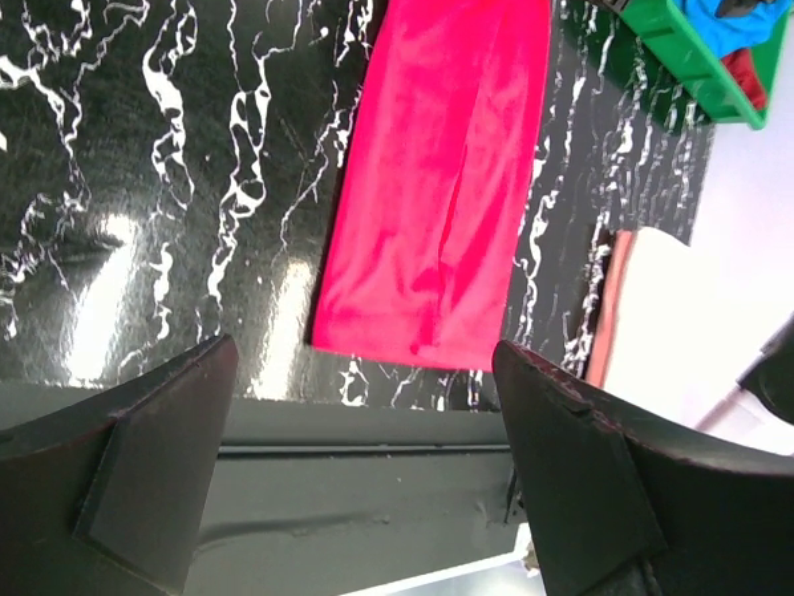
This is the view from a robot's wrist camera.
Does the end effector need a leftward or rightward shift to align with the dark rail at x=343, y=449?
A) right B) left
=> B) left
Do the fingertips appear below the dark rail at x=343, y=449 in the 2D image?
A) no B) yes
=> A) no
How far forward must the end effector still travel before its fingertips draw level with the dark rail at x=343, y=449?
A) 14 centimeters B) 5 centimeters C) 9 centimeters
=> C) 9 centimeters
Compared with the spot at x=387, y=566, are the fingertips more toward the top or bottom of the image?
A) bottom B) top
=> B) top
